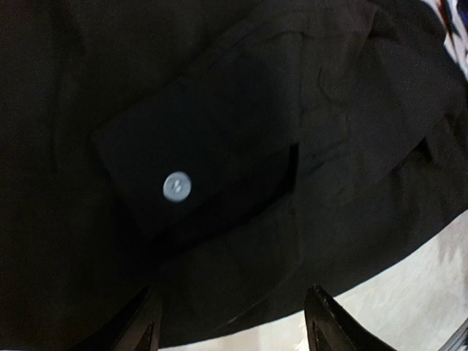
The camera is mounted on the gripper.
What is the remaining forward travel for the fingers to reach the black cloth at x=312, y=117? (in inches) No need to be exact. It's 3 in.
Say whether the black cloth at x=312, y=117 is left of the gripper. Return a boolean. False
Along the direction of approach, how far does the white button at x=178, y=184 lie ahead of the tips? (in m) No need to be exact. Approx. 0.04 m.
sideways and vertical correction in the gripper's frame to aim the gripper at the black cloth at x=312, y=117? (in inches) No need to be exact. Go 2 in right and 2 in up.
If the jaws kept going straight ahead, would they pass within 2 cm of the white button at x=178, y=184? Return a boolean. False
